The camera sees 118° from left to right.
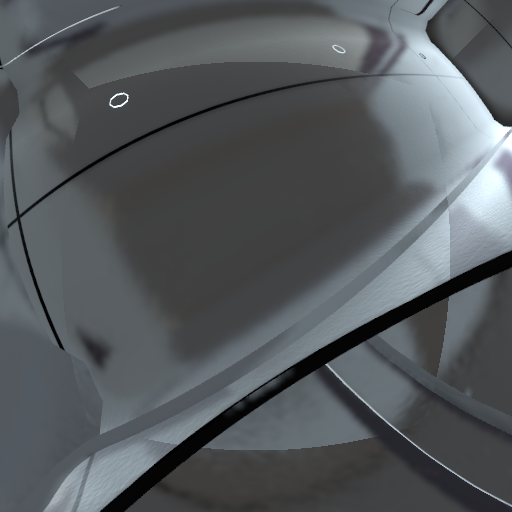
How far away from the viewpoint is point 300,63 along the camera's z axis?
4.2cm

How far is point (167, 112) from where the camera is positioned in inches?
1.34

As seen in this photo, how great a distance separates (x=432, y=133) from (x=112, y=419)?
83mm

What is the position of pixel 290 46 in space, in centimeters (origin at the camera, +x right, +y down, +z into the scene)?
(0.8, -4.9, 4.3)

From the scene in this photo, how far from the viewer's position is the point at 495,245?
0.041 ft

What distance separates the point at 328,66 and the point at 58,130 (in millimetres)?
58

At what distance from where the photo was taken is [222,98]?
3.6 cm

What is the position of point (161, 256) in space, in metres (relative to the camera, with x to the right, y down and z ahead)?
(-0.012, 0.000, 0.030)

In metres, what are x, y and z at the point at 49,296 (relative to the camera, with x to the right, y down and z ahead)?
(-0.029, 0.006, 0.026)

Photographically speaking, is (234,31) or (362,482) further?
(234,31)

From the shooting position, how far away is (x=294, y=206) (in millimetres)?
35

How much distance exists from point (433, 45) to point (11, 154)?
170 millimetres

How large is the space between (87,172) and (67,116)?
0.61 inches

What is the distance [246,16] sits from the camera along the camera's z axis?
41mm

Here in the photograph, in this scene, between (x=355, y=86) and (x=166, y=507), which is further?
(x=355, y=86)

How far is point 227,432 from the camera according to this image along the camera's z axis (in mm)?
28

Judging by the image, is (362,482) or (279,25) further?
(279,25)

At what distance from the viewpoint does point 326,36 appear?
1.85 inches

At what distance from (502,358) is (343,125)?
0.06 m

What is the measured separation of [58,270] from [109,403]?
0.76 inches

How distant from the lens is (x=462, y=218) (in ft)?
0.07
